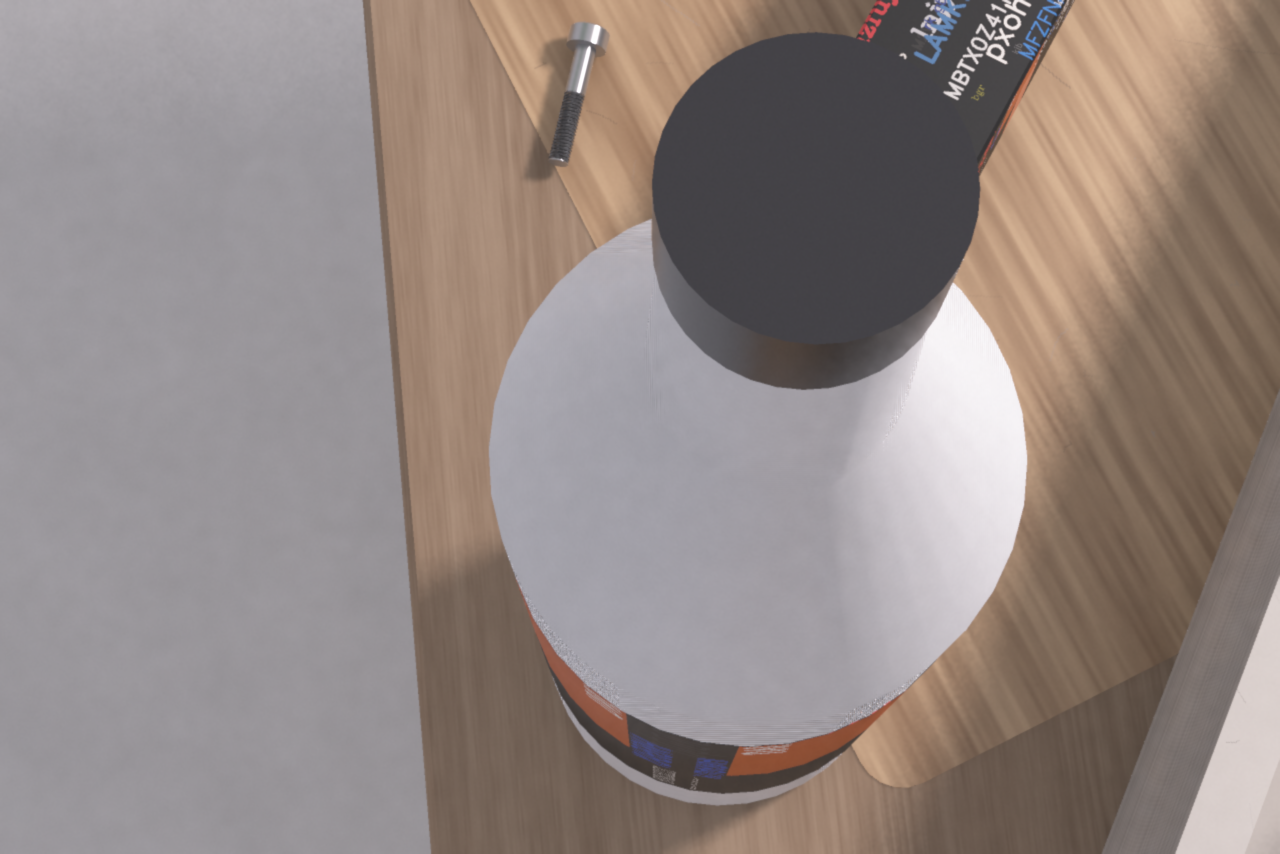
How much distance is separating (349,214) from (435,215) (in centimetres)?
91.6

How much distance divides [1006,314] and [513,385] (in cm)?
22.6

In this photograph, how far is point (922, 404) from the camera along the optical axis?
27.1 cm

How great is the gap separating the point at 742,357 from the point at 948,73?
0.919 ft

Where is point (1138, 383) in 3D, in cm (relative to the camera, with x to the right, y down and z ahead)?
(11.3, -1.0, 51.1)

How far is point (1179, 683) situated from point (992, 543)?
0.191 metres

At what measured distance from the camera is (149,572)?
1.372m

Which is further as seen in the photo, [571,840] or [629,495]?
[571,840]

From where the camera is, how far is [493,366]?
1.682 feet

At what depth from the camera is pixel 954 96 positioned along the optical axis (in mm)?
477

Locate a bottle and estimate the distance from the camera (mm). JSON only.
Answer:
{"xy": [764, 429], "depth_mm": 237}

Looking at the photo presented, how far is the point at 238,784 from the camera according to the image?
1343 millimetres

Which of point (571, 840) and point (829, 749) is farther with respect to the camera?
point (571, 840)

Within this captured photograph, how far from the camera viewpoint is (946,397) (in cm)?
28.0

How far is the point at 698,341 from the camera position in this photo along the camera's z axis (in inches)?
8.56

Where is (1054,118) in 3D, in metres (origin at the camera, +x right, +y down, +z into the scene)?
(0.097, -0.072, 0.525)

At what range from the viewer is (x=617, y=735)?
0.396m
